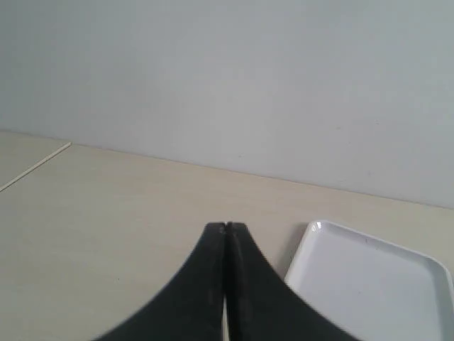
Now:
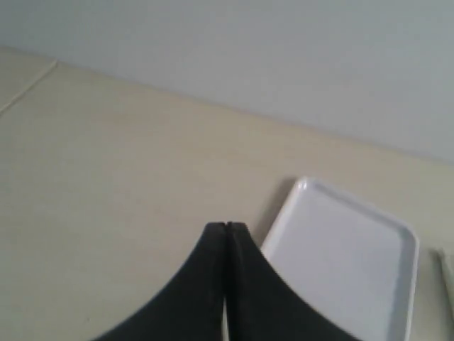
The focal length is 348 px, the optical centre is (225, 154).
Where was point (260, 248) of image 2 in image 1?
[283, 279]
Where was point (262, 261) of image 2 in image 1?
on the gripper
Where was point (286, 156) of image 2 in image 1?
[294, 206]
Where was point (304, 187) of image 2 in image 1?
[319, 228]
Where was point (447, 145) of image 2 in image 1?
[448, 190]
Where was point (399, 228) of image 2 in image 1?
[424, 261]
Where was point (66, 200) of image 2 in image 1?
[77, 243]
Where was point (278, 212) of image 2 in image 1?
[296, 250]
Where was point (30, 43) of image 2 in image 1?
[48, 128]
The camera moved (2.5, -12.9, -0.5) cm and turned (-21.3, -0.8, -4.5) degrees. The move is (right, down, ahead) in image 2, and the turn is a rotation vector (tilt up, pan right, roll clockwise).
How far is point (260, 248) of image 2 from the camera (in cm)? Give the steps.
In image 1: (283, 279)
Lens distortion: small
Corrected for the turn = (283, 279) rotated by (21.3, 0.8, 4.5) degrees = (280, 149)
Disparity in y = 149 - 248 = -99 px
Pixels from centre = 149 - 154 = -5 px
Depth = (focal length * move down - pixels from centre * move ahead) / disparity = (348 * (-12.9) - (-5) * (-0.5)) / (-99) = (-4489.2 - 2.5) / (-99) = -4491.7 / (-99) = 45.4 cm
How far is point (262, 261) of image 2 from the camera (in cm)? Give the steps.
In image 1: it moves with the camera, so can't triangulate
Depth by eye: about 9.0 cm
